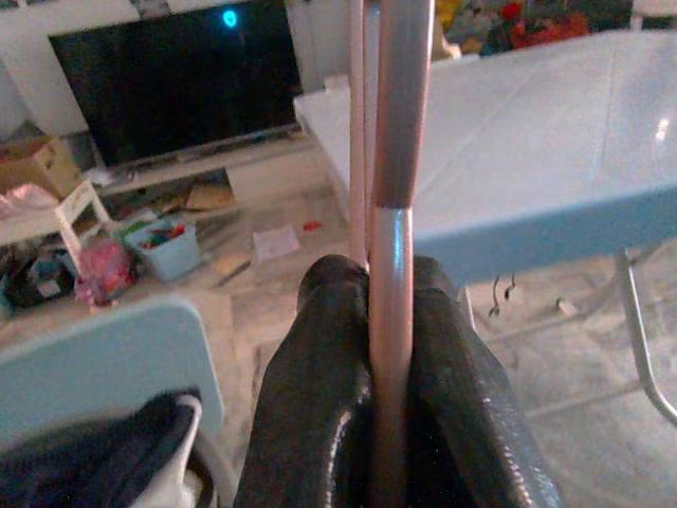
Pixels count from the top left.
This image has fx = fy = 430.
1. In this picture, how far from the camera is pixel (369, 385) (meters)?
0.061m or so.
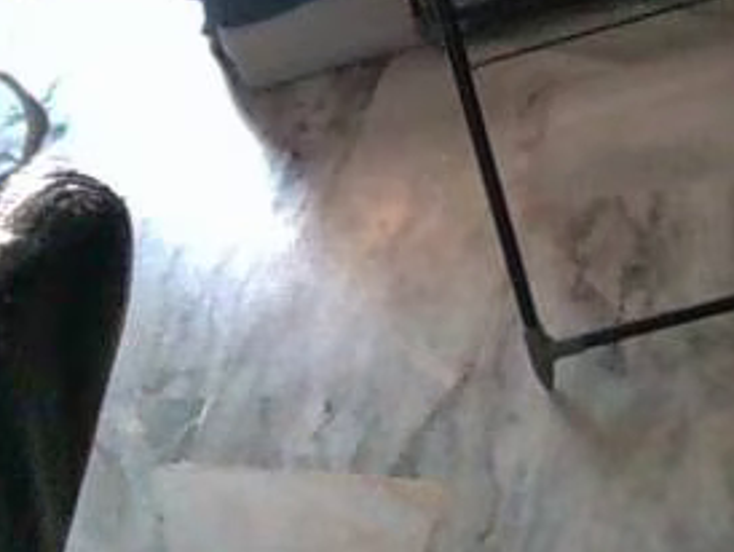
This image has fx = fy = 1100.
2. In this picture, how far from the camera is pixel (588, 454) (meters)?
1.077m or so.
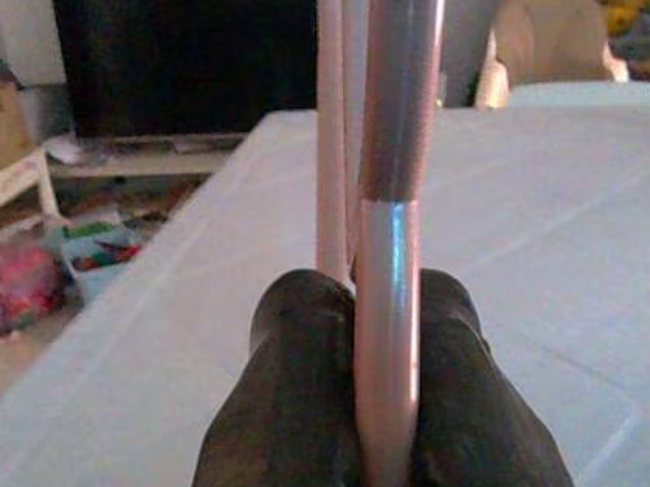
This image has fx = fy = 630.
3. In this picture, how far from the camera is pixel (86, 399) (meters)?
0.250m or so.
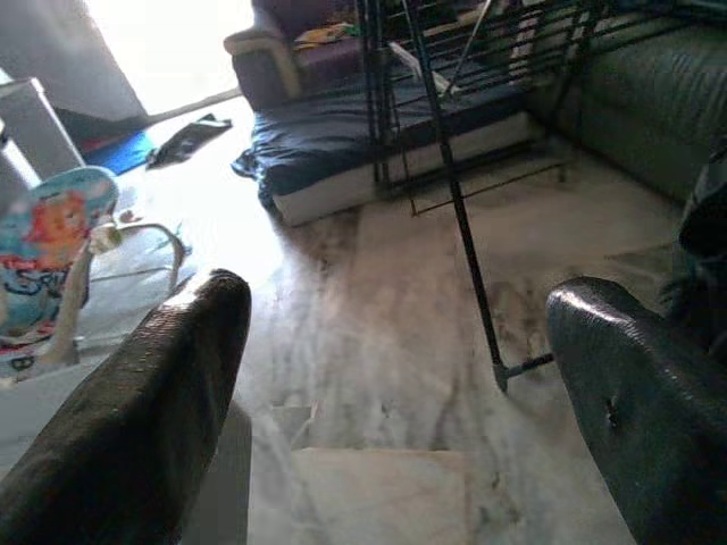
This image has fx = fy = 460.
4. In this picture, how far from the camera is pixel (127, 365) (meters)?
0.064m or so.
